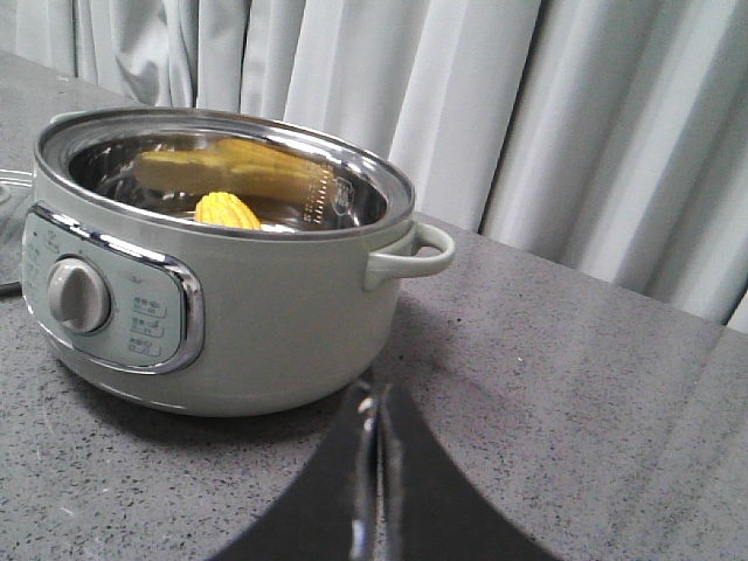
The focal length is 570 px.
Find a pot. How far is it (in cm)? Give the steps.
Location: (270, 304)
Endpoints: (22, 240), (398, 287)
Span in the image = √((398 − 22)² + (287 − 240)²) = 379 px
Real span ≈ 21.6 cm
Depth = focal length × real span ÷ span in the image = 570 × 21.6 ÷ 379 = 32.5 cm
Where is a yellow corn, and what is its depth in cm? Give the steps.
Location: (228, 210)
Endpoints: (196, 205), (252, 212)
Span in the image = √((252 − 196)² + (212 − 205)²) = 56 px
Real span ≈ 4.4 cm
Depth = focal length × real span ÷ span in the image = 570 × 4.4 ÷ 56 = 44.8 cm
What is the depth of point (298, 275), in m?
0.304
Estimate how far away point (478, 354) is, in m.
0.480
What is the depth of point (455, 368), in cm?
45.5
